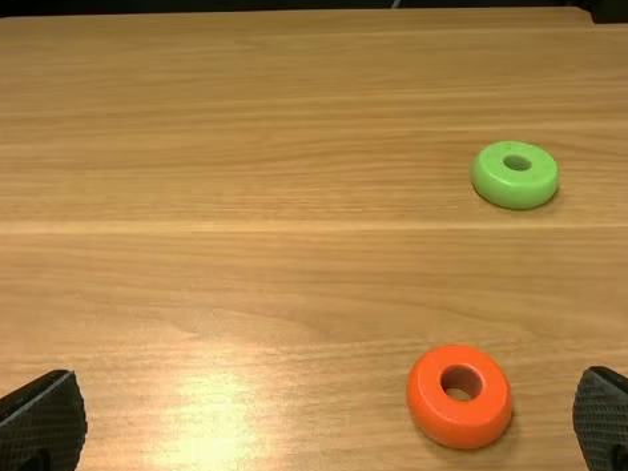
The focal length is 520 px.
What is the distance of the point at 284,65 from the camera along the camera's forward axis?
0.47 meters

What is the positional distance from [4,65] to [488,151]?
1.490 ft

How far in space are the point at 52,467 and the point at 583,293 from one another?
263 millimetres

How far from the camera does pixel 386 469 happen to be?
0.21 meters

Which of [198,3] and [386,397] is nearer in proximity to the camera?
[386,397]

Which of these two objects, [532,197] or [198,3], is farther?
[198,3]

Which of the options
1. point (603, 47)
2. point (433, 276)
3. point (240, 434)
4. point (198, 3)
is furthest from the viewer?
point (198, 3)

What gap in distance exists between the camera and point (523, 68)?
452mm

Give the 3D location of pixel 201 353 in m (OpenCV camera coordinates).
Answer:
(-0.054, 0.056, 0.252)

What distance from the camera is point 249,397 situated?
23.4cm

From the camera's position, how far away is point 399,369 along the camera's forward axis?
0.24m

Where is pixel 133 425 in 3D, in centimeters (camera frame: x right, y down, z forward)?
(-7.8, 8.2, 22.7)

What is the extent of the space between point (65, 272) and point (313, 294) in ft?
0.46

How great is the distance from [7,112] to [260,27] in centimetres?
25.4

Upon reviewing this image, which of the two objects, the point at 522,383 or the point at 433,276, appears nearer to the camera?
the point at 522,383

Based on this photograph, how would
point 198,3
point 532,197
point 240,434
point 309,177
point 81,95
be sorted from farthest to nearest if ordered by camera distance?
point 198,3 > point 81,95 > point 309,177 > point 532,197 > point 240,434

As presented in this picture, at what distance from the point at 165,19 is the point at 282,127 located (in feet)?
0.87

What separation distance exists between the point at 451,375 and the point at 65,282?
209 mm

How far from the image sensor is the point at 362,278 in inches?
11.10

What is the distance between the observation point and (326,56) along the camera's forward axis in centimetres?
48.1

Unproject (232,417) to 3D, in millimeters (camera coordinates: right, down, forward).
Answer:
(-35, 78, 227)

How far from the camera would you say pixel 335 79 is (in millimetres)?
450

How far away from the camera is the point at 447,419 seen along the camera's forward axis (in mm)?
202
